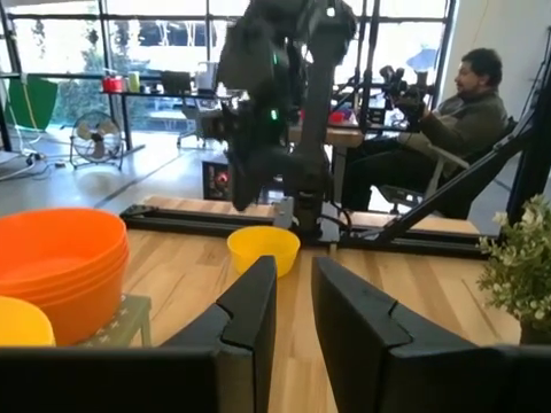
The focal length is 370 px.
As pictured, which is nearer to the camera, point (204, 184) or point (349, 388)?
point (349, 388)

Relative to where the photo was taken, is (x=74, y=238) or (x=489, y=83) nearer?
(x=74, y=238)

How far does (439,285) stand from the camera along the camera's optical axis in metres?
0.593

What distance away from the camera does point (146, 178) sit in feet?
11.632

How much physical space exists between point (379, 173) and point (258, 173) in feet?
6.092

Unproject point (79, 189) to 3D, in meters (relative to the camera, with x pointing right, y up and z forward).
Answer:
(-1.748, 0.149, 3.242)

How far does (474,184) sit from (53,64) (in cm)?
481.5

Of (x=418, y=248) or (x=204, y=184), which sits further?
(x=204, y=184)

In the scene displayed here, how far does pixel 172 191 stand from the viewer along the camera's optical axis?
3265 mm

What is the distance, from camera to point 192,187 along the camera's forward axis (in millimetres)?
3335

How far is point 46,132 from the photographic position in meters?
4.258

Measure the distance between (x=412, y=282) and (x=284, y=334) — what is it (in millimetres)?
246

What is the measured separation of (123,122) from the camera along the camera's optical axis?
4041 millimetres

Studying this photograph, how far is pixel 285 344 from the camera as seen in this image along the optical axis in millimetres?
452

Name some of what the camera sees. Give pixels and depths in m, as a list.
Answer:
- seated person [466, 115]: 1.958 m

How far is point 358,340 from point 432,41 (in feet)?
13.508

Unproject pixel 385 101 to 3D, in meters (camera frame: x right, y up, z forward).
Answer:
(0.623, 0.599, 2.145)

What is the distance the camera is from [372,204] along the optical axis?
90.66 inches
